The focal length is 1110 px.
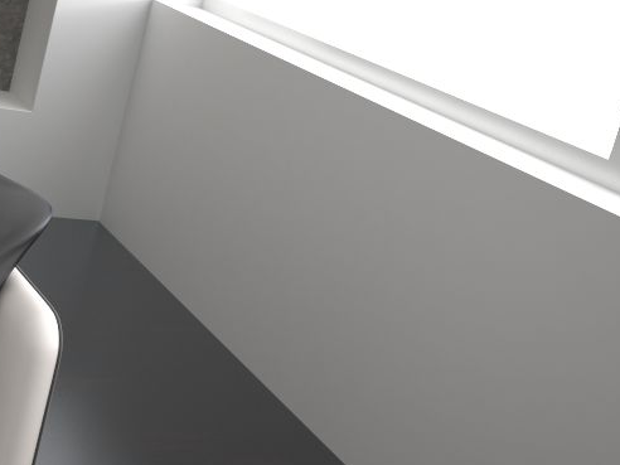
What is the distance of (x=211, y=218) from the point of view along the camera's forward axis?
3.49m

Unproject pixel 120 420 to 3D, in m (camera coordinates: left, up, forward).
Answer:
(0.46, -0.45, 2.74)

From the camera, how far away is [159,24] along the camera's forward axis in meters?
3.89

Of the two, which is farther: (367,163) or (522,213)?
(367,163)

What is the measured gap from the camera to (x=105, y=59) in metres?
3.95

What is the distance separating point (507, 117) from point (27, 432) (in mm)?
1605

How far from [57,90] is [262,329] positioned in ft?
4.25

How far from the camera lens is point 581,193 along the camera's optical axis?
7.71 ft

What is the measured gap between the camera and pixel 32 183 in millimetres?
3983

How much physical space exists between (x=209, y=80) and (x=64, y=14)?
65cm

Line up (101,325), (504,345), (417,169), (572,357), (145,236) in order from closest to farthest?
(572,357) → (504,345) → (417,169) → (101,325) → (145,236)

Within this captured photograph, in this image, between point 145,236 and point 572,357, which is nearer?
point 572,357

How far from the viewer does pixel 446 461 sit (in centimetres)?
257

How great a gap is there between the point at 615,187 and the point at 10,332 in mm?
1457

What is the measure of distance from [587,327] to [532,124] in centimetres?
68

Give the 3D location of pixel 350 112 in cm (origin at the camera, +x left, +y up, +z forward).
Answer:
(-11, 32, 294)

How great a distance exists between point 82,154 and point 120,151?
0.14 m

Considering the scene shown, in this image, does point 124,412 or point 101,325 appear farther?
point 101,325

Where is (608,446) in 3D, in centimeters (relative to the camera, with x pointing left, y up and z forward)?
(-56, -40, 221)

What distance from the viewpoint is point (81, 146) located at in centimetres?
403

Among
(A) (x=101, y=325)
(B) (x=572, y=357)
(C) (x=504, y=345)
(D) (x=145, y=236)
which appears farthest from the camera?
(D) (x=145, y=236)

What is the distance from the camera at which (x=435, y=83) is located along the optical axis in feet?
10.1

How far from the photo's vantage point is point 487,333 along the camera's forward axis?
2487mm
